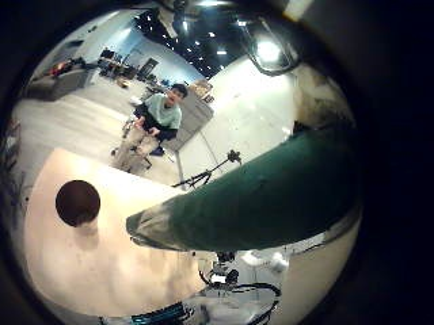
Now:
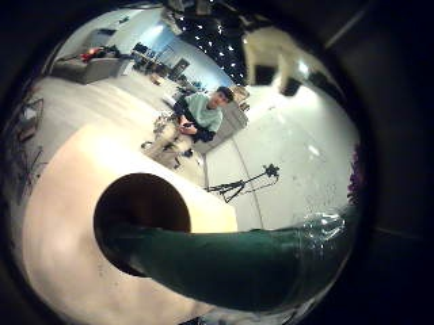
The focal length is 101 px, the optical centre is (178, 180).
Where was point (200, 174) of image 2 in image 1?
[173, 170]
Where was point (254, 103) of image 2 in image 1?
[218, 94]
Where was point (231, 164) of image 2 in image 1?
[201, 156]
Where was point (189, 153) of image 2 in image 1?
[160, 152]
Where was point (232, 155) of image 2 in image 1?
[201, 147]
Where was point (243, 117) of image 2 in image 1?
[208, 109]
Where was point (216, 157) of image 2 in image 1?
[187, 152]
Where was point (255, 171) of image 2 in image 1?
[221, 159]
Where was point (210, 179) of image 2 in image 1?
[183, 173]
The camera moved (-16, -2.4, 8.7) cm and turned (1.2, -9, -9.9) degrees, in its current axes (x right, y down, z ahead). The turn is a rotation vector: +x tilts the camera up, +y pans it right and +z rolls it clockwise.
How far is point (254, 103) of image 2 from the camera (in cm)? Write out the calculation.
Same point in image 1: (218, 94)
Lens distortion: too large to triangulate
Depth ≈ 162.1 cm
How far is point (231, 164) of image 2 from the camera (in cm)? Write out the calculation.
Same point in image 1: (201, 156)
Lens distortion: small
Without the rotation = (201, 156) rotated by (-1.2, 9, 9.9) degrees = (222, 163)
Disparity in x = 222 - 231 = -9 px, too small to triangulate
Depth ≈ 172.6 cm
